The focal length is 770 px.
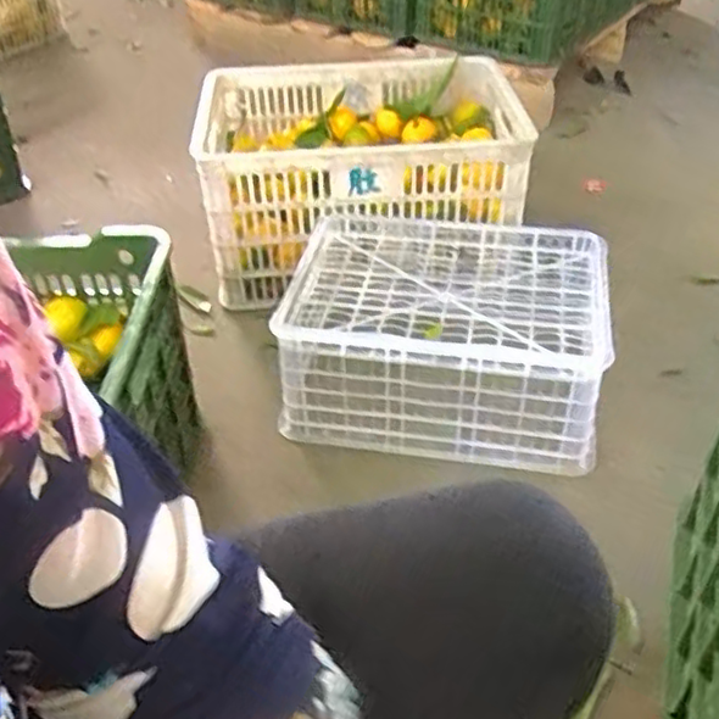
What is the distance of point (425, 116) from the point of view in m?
1.36

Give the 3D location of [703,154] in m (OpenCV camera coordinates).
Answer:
(0.762, -0.454, 1.706)

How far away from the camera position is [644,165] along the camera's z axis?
5.437 feet

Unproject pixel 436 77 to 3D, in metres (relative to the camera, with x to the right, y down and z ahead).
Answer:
(0.135, -0.491, 1.343)

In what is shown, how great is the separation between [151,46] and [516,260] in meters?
1.59

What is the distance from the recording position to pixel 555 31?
1.67 meters

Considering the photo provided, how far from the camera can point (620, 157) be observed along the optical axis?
169.7cm

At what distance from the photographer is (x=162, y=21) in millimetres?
2257

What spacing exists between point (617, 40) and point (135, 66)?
1365 millimetres

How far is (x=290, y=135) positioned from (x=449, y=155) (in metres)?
0.39

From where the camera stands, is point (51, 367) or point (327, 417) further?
point (327, 417)

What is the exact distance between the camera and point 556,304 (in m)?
1.01

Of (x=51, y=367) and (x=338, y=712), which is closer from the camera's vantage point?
(x=51, y=367)

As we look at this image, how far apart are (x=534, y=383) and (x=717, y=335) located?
477 millimetres

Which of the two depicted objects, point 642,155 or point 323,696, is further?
point 642,155

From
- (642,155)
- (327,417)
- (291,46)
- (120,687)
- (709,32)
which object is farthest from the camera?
(709,32)

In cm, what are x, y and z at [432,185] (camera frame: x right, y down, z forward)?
(10.9, -26.1, 116.1)

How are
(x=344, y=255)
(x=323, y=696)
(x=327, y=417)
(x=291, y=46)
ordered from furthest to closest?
1. (x=291, y=46)
2. (x=344, y=255)
3. (x=327, y=417)
4. (x=323, y=696)

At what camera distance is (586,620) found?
1.164 ft

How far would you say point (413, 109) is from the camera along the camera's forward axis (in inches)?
53.96

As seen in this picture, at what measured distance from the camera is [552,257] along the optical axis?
3.588 feet

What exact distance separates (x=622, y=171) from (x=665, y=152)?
0.15 m

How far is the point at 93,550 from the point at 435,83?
1.24 meters
